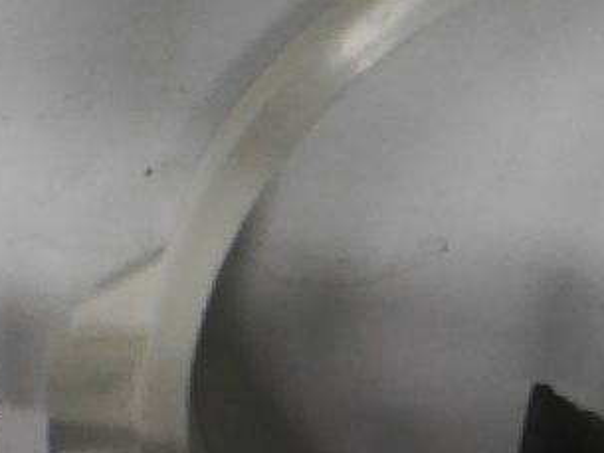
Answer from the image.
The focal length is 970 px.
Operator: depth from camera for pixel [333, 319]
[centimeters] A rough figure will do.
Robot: ~13 centimeters.
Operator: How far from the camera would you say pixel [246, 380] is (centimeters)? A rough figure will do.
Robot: ~14 centimeters.
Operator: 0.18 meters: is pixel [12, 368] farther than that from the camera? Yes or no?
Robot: No.
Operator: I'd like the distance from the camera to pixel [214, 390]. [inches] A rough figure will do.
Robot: ~5 inches.
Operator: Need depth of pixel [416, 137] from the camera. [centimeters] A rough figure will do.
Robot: ~13 centimeters.
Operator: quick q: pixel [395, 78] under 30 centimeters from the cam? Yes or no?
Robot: Yes.
